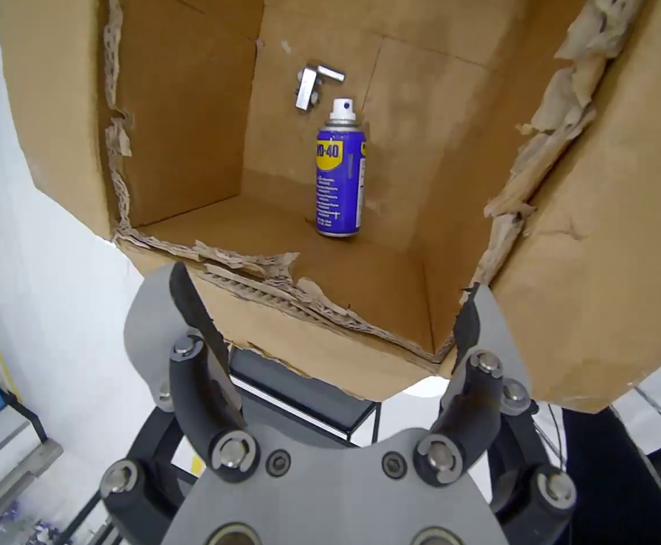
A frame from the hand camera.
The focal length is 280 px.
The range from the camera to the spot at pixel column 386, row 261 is 10.6 inches.
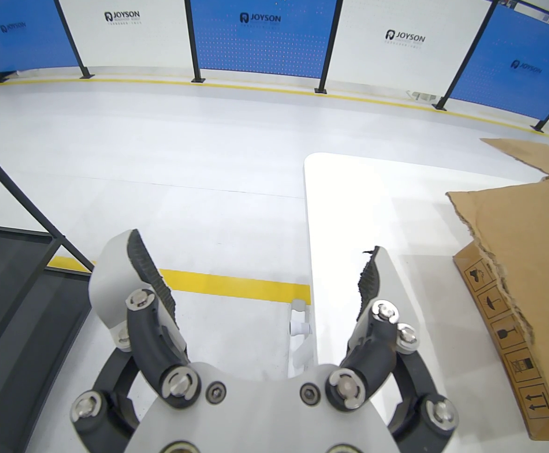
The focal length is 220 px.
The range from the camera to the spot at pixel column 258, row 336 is 34.4 inches.
